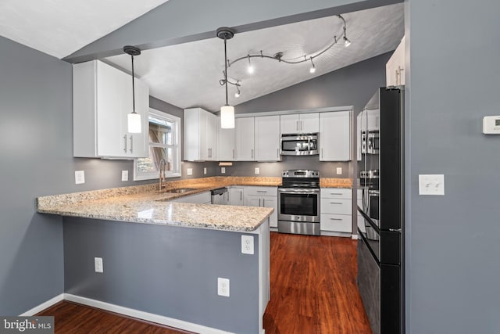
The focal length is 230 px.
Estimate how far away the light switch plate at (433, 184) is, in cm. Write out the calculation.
Edge pixels: (418, 185), (444, 185)
Real size ≈ 15.4 cm
Size in pixels = 444 - 418 = 26 px
Distance from the camera = focal length * real size / size in pixels = 230 * 15.4 / 26 = 136.2 cm
